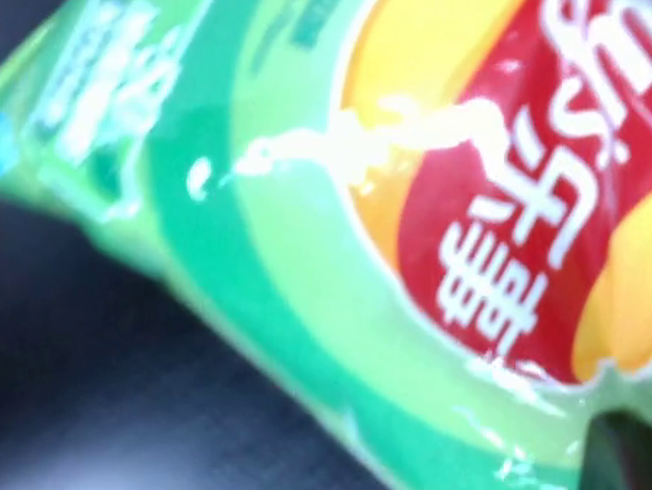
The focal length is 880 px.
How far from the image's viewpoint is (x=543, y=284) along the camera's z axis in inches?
4.63

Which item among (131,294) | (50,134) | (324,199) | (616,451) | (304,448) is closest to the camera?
(616,451)

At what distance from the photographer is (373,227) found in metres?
0.12

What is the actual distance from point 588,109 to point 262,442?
0.416 ft

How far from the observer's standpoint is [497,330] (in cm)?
12.1

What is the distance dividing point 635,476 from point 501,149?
0.04 metres

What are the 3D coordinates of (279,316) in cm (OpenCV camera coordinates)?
(-0.7, 1.1, 13.5)

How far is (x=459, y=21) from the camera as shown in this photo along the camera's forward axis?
0.12 m

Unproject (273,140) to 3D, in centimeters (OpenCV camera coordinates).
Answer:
(-0.8, -1.6, 13.3)

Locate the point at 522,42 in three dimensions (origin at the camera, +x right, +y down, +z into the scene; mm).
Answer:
(25, -26, 116)

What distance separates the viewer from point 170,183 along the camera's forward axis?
14.5 cm

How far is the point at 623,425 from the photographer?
0.373 ft

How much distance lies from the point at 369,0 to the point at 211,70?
2.9 centimetres

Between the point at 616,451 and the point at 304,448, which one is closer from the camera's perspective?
the point at 616,451

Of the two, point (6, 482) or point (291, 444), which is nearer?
point (291, 444)

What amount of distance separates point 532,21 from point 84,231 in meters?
0.16

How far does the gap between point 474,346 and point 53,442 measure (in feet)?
0.49

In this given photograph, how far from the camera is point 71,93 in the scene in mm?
162

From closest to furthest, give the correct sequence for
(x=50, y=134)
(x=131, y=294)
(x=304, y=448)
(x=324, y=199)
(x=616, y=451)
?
(x=616, y=451), (x=324, y=199), (x=50, y=134), (x=304, y=448), (x=131, y=294)

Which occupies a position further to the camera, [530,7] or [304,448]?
[304,448]

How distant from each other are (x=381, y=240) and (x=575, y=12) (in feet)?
0.13

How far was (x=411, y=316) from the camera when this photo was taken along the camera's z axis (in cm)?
12.4

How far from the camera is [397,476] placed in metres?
0.13
